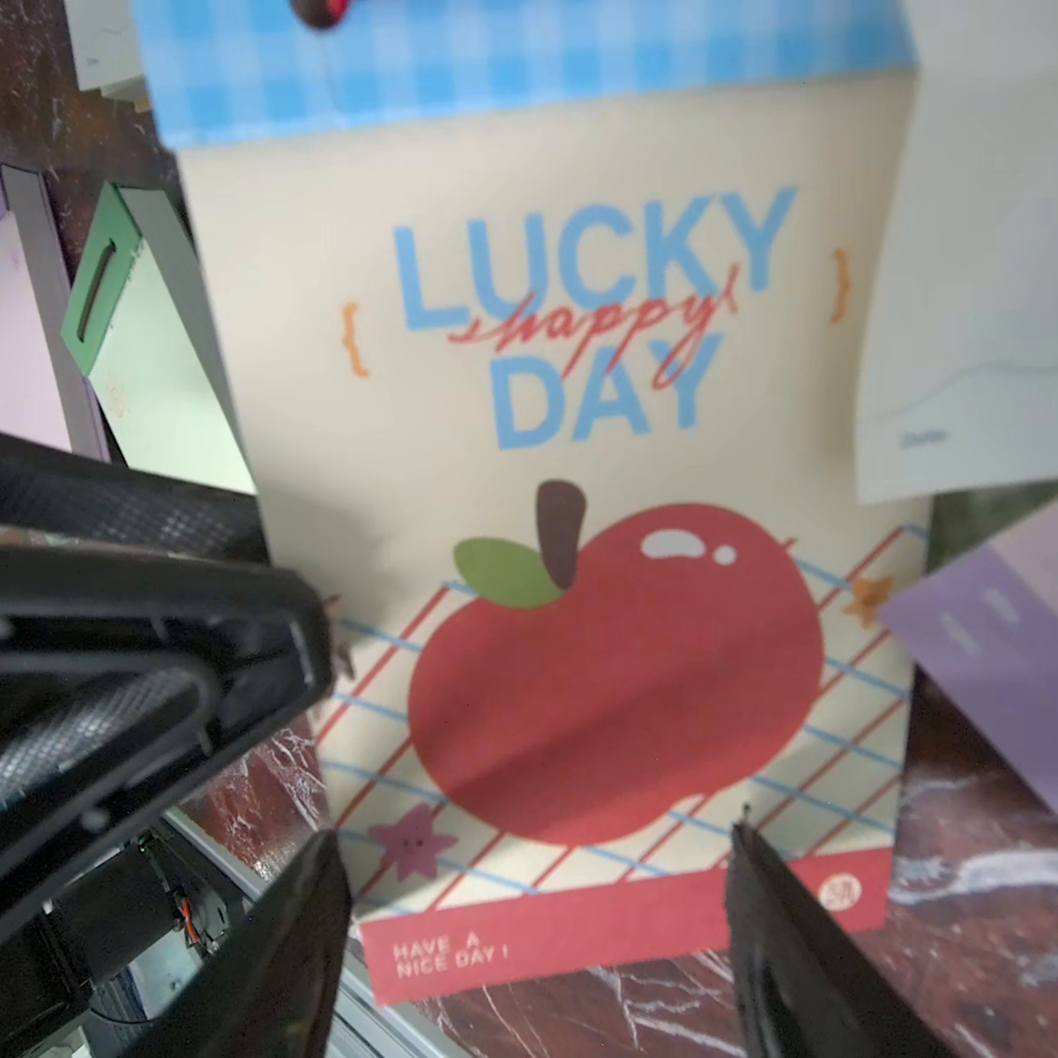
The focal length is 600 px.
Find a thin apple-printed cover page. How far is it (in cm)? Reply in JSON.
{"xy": [541, 343], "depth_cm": 7.1}
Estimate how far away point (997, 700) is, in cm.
8.2
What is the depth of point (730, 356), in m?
0.072
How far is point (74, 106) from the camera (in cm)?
22.3
